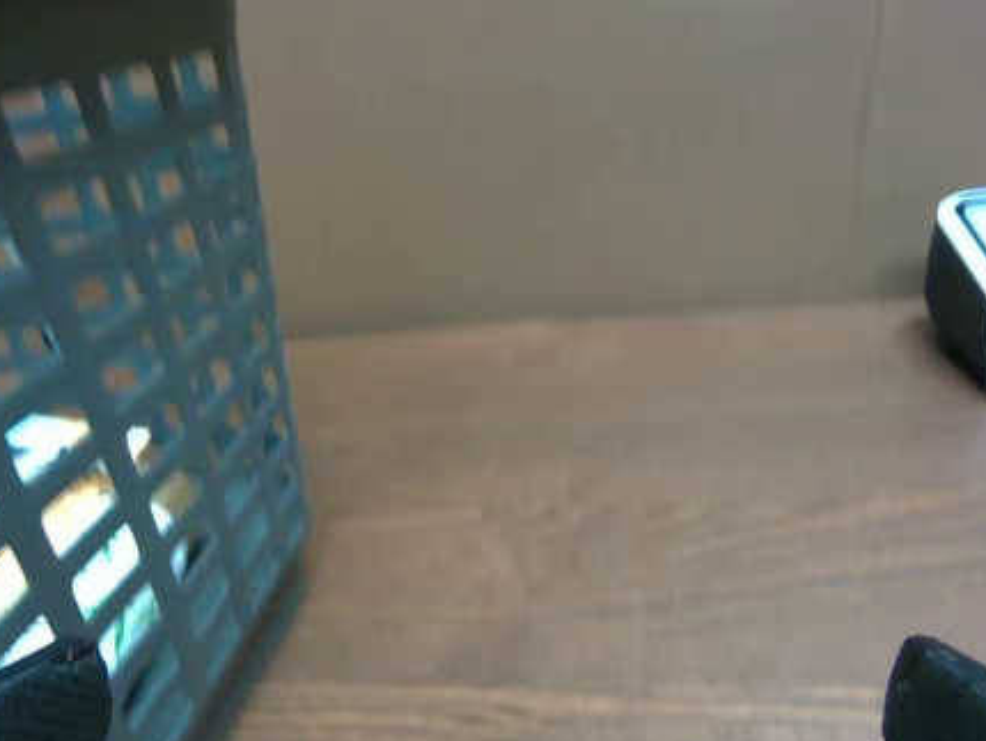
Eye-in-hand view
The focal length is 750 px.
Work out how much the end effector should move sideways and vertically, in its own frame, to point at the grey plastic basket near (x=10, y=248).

11.2 centimetres left, 3.0 centimetres up

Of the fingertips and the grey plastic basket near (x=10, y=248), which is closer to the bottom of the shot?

the fingertips

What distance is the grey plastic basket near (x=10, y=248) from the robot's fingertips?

15.6 centimetres

